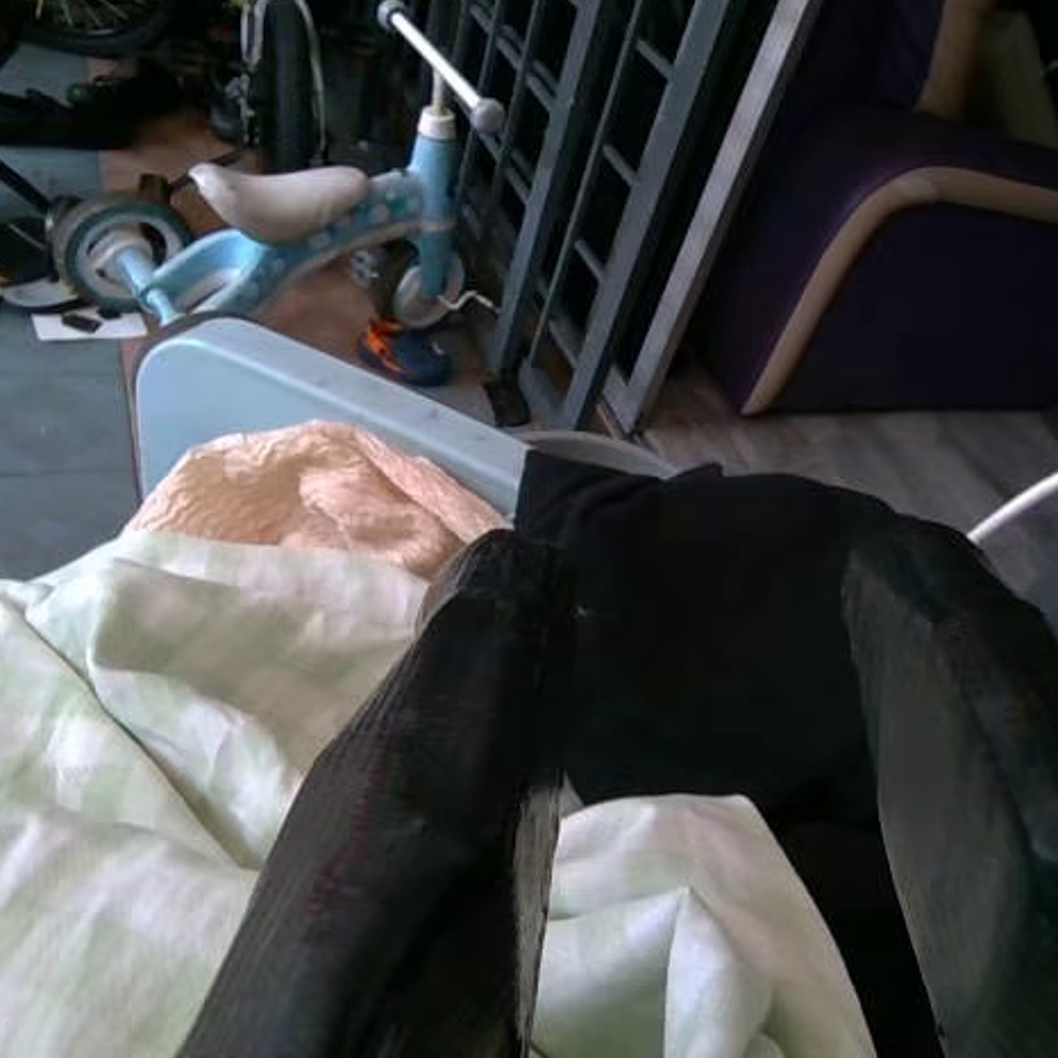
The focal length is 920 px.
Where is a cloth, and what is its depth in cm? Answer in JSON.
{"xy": [314, 484], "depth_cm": 31.5}
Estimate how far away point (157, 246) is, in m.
1.20
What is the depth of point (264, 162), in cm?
133.5
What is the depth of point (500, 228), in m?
1.34
